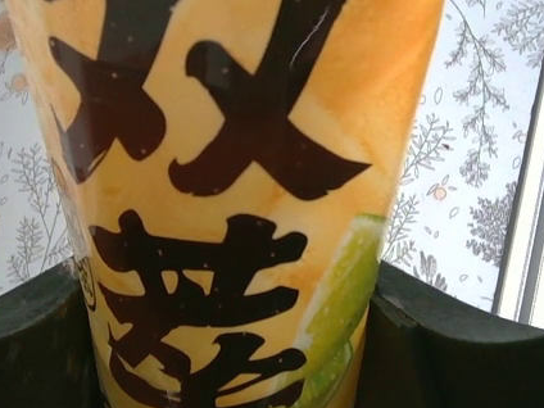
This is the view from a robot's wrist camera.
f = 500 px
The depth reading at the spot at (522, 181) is 330 millimetres.
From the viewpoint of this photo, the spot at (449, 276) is 325 millimetres away.
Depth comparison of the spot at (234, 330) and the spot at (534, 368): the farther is the spot at (234, 330).
